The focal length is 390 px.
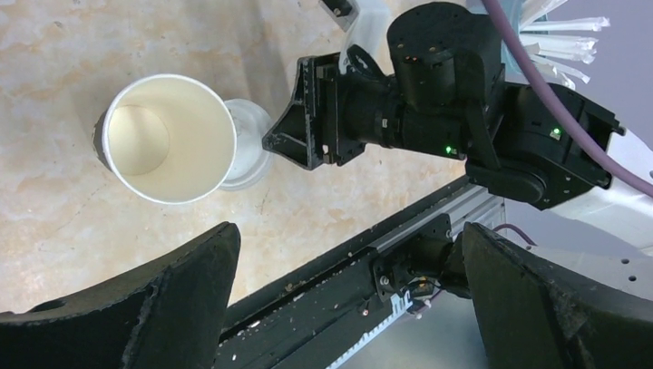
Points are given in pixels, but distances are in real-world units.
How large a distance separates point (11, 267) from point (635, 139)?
18.49 inches

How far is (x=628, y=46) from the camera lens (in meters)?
0.581

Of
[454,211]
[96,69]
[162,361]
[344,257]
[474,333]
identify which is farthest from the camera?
[474,333]

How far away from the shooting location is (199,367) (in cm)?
11.4

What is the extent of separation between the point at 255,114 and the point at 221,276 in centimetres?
32.0

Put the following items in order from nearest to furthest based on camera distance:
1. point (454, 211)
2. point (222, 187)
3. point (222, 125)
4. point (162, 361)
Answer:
point (162, 361) → point (222, 125) → point (222, 187) → point (454, 211)

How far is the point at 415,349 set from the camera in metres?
0.650

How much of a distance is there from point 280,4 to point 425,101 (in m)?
0.253

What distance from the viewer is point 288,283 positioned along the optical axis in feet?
1.584

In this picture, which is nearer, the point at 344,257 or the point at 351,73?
the point at 351,73

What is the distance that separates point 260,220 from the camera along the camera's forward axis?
446 mm

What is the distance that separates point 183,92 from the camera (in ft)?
0.960

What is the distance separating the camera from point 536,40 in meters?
0.522

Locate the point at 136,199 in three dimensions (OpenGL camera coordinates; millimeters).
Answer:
(-170, -14, -361)

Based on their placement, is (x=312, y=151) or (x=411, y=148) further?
(x=312, y=151)

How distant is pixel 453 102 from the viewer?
264mm

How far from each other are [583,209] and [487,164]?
0.260ft

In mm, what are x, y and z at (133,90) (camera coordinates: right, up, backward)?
(-140, 69, -292)

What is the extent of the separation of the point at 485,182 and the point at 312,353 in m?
0.339

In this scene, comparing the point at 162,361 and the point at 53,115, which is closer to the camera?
the point at 162,361

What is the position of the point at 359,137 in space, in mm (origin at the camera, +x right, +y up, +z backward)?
(30, 42, -345)

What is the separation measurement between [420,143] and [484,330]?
206mm

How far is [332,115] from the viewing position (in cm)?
33.5
